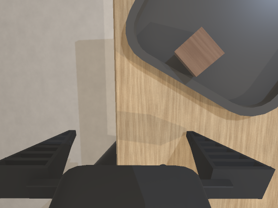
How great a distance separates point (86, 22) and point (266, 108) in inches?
38.56

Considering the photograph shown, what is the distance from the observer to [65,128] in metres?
1.079

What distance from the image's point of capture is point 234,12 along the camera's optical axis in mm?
153

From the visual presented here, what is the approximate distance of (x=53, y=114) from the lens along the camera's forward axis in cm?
108.1

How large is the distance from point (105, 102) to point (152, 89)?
86.1cm

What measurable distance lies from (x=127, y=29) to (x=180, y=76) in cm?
5.5

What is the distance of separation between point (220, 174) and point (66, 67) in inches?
40.38

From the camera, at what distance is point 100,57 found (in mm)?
990

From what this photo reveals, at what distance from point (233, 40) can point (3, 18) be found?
4.096 feet

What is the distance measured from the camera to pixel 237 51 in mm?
157

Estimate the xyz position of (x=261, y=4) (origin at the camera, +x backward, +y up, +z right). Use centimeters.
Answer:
(-15.0, 7.1, 8.8)

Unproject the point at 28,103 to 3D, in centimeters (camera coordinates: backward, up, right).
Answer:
(-109.7, 0.4, -60.1)

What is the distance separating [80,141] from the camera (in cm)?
107.4

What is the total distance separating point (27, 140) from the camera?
1132 millimetres

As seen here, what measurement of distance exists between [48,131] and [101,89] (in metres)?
0.391

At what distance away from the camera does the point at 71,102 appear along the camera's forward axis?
3.447 ft

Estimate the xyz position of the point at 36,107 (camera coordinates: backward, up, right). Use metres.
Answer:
(-1.093, -0.018, -0.561)

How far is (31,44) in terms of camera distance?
1.046 metres
